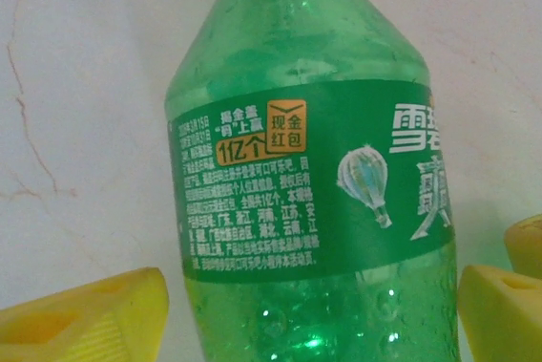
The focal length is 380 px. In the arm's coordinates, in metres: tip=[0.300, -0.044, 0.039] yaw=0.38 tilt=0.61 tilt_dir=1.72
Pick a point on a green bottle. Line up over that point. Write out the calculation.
Green bottle: pixel (315, 195)
Spot straight below the gripper: (312, 286)
Gap right in the image ≈ -0.005 m
Gap up in the image ≈ 0.022 m
Image right, in the arm's axes = (cos(yaw), sin(yaw)) = (cos(0.38), sin(0.38)) = (0.929, 0.371)
Image up, in the arm's axes = (-sin(yaw), cos(yaw)) = (-0.371, 0.929)
Move = gap right × image right + gap up × image up = -0.005 × (0.929, 0.371) + 0.022 × (-0.371, 0.929) = (-0.013, 0.019) m
Goal = tip + move = (0.300, -0.044) + (-0.013, 0.019) = (0.287, -0.025) m
Distance to move = √((-0.013)² + 0.019²) = 0.023 m
Lined up already (within 0.02 m)? 0.023 ≥ 0.02, so no
